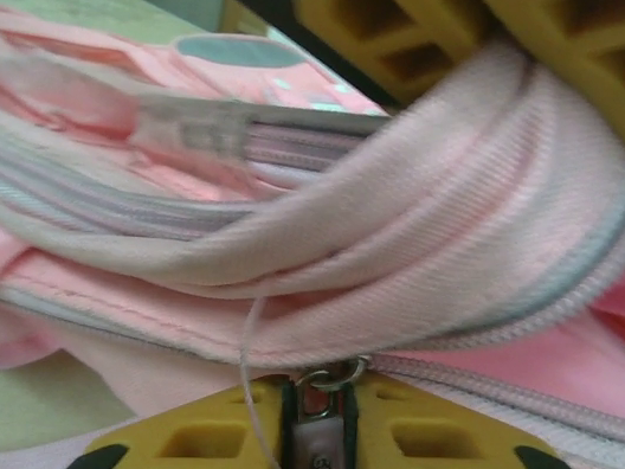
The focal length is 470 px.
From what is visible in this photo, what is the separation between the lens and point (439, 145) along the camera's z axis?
6.1 cm

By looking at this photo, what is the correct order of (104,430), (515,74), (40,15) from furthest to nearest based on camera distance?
(40,15) > (104,430) > (515,74)

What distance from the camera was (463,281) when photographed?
0.218 feet

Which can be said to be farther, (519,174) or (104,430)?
(104,430)

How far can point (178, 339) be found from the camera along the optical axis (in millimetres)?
86

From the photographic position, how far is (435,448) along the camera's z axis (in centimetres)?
7.3

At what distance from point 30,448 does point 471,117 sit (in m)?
0.171

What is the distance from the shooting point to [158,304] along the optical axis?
0.088 m

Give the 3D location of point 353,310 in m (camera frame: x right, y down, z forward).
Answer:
(0.006, 0.012, 0.073)

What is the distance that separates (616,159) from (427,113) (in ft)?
0.099

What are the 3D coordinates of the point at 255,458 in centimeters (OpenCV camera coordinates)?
(-0.8, 2.9, 6.1)

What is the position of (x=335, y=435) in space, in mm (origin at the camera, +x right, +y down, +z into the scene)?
(4, 34, 79)

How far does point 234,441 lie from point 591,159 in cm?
6.7

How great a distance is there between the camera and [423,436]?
72 millimetres

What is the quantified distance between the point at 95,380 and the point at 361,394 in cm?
13.8

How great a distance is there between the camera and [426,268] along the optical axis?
66 mm

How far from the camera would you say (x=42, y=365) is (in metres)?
0.178

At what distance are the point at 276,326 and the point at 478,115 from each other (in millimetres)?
47

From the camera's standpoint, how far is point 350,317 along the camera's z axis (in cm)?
7.3

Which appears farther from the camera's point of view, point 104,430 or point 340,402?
point 104,430

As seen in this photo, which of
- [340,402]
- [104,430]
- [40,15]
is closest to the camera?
[340,402]

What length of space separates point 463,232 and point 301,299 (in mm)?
29

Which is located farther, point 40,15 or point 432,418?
point 40,15
